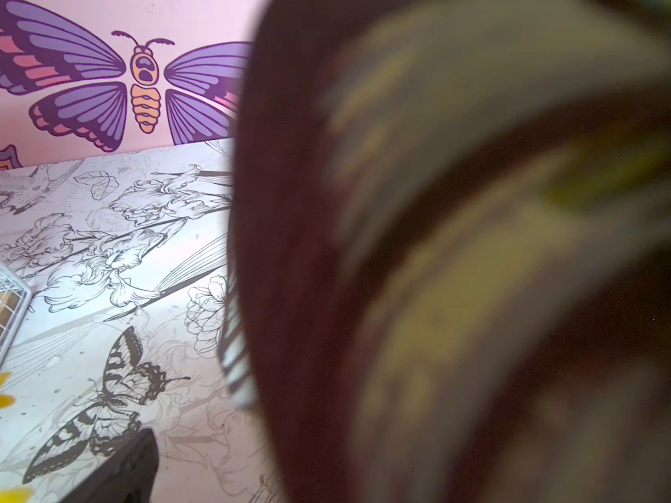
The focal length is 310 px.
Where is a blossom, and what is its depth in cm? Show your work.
Pixel: (204, 319)
Edge pixels: (200, 353), (208, 283)
Span in the image = √((208 − 200)² + (353 − 283)²) = 70 px
Actual span ≈ 5.3 cm
Depth = focal length × actual span ÷ span in the image = 310 × 5.3 ÷ 70 = 23.5 cm
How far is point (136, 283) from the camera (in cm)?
24.9
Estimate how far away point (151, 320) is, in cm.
22.6
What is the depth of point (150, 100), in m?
0.378
